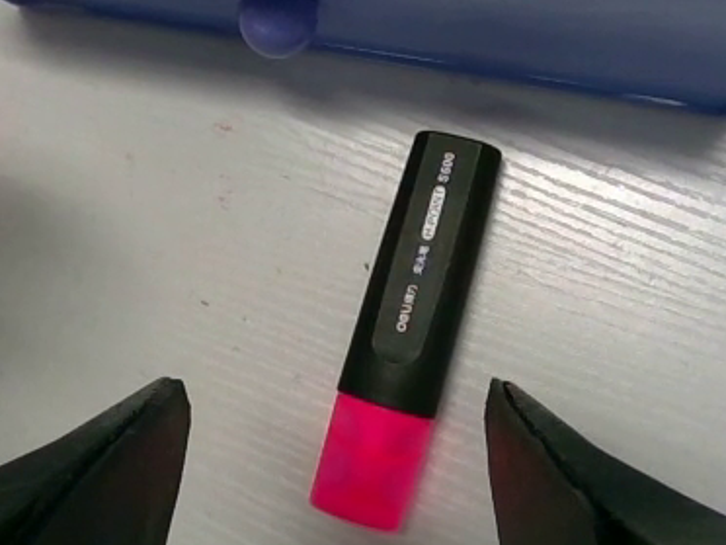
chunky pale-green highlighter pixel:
Not in this picture
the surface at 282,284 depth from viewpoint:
22.2 centimeters
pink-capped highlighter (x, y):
406,323
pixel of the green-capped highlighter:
No green-capped highlighter in view
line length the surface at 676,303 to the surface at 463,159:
6.5 centimeters
